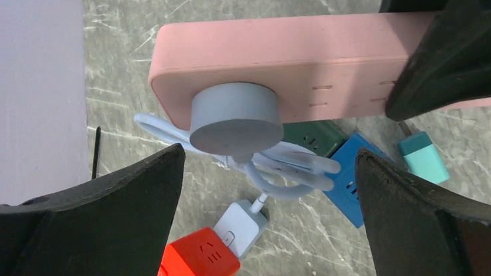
For the pink socket strip to end up at the teal plug, does it shift right or left?
(A) left
(B) right
=> B
Using the teal plug as the baseline, is the pink socket strip closer to the camera or farther from it?
(A) farther
(B) closer
=> B
Given the teal plug, is the pink socket strip down or up from it in the picture?
(A) up
(B) down
=> A
